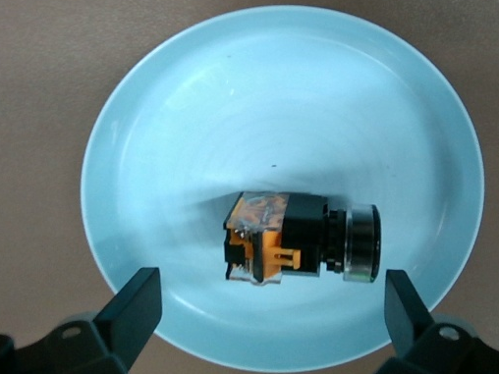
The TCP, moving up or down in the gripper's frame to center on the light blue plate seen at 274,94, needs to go 0.085 m up.
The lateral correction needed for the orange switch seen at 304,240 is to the right.
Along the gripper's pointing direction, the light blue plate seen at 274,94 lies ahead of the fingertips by 0.017 m.
